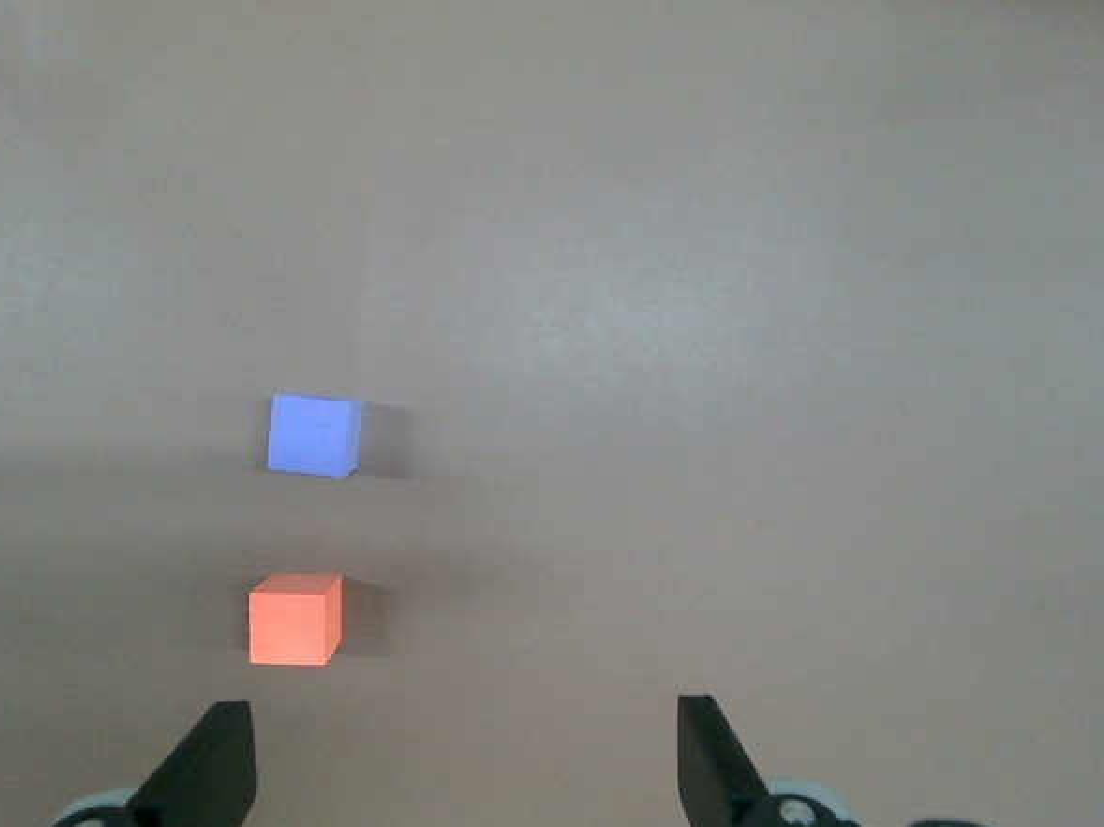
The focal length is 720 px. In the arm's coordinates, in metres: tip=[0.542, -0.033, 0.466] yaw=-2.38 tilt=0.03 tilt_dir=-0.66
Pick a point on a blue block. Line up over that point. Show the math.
Blue block: pixel (313, 428)
Going straight down, the gripper lands at: (499, 471)
Offset right in the picture ≈ -0.142 m
Offset up in the picture ≈ 0.043 m
Picture right, in the arm's axes = (cos(yaw), sin(yaw)) = (cos(-2.38), sin(-2.38)) = (-0.724, -0.690)
Picture up, in the arm's axes = (-sin(yaw), cos(yaw)) = (0.690, -0.724)
Move = offset right × picture right + offset up × picture up = -0.142 × (-0.724, -0.690) + 0.043 × (0.690, -0.724) = (0.132, 0.067) m
New position = tip + move = (0.542, -0.033) + (0.132, 0.067) = (0.674, 0.034) m
Distance to move = √(0.132² + 0.067²) = 0.148 m
Lined up before moving (within 0.02 m)? 0.148 ≥ 0.02, so no
